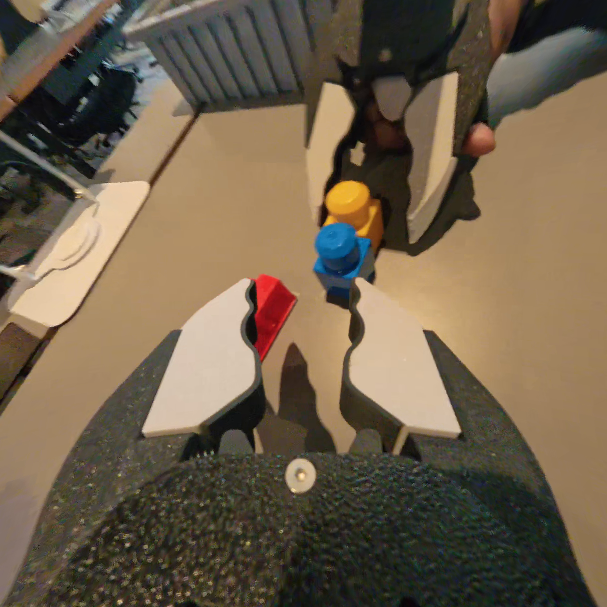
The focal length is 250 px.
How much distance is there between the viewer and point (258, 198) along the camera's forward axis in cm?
27.8

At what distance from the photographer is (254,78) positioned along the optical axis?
1.123 feet

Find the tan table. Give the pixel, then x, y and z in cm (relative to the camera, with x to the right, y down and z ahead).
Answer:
[492,328], at (11.6, 1.5, 15.7)

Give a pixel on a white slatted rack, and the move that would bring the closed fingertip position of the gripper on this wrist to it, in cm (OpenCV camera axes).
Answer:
(229, 59), offset (-9.5, -30.7, 18.9)

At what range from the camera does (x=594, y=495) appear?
117 millimetres

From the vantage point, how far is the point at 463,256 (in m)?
0.18

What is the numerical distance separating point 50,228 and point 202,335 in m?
3.07

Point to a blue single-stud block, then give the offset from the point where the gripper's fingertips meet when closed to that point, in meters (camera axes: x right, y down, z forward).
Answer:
(343, 259), offset (0.024, -0.015, 0.009)

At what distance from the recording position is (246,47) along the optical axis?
312 mm

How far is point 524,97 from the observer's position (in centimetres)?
21.6

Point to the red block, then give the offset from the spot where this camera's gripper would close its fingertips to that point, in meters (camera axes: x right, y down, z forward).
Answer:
(272, 312), offset (-0.023, 0.018, 0.049)

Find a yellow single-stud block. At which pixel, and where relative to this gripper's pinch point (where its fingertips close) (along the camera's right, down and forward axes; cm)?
(356,210), offset (3.4, -4.7, 1.7)

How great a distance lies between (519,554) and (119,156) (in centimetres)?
60.8

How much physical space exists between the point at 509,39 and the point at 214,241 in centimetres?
28.0

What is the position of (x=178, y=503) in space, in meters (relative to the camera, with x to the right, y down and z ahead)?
(-0.022, 0.036, 0.045)

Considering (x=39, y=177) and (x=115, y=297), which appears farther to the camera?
(x=39, y=177)

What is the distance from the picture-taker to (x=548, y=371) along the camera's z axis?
140 mm

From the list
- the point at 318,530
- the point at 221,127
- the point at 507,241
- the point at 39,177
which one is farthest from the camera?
the point at 39,177

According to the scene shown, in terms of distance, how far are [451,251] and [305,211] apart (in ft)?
0.44

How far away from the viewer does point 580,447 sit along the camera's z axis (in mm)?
124

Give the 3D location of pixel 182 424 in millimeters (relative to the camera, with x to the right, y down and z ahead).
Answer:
(-29, 29, 62)

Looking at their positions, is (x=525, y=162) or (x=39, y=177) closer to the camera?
(x=525, y=162)
